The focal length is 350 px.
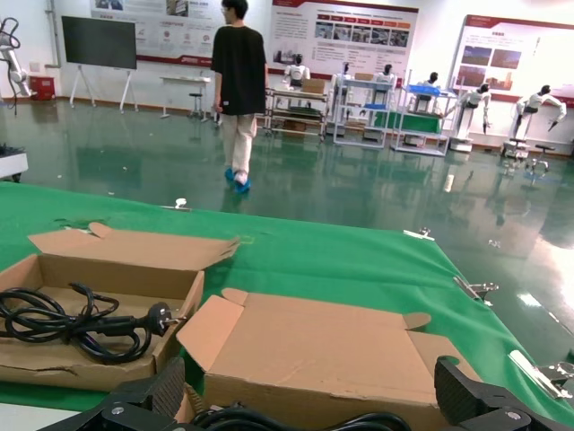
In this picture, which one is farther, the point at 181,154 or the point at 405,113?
the point at 405,113

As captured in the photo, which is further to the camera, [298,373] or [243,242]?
[243,242]

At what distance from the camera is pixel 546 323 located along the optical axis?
2.164 meters

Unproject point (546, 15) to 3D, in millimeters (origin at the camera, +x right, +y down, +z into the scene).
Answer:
(4299, -3370, 5804)

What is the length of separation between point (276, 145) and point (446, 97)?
3.046m

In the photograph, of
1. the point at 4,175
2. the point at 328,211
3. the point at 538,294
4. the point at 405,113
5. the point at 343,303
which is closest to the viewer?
the point at 343,303

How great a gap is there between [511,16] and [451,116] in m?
1.812

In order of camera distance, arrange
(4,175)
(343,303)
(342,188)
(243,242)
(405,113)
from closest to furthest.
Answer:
(343,303) < (243,242) < (4,175) < (342,188) < (405,113)

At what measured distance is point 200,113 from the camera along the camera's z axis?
6702 mm

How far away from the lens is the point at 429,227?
3.394 meters

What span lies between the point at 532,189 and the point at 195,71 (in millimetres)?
5922

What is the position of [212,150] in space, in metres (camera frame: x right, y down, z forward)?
(-1.121, -0.984, 5.132)

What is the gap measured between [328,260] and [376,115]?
19.728ft

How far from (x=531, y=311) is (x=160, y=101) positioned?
652.8 cm

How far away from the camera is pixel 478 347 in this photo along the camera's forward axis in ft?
1.597

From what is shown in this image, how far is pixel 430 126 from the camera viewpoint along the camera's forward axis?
241.20 inches

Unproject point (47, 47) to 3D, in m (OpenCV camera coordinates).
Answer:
(-4.224, -2.991, 6.089)

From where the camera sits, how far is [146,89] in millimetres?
6526

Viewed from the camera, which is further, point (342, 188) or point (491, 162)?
point (491, 162)

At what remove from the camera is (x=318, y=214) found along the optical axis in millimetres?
3410

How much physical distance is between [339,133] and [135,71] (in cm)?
391.7

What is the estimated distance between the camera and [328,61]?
6365mm

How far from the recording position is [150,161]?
439.2 cm
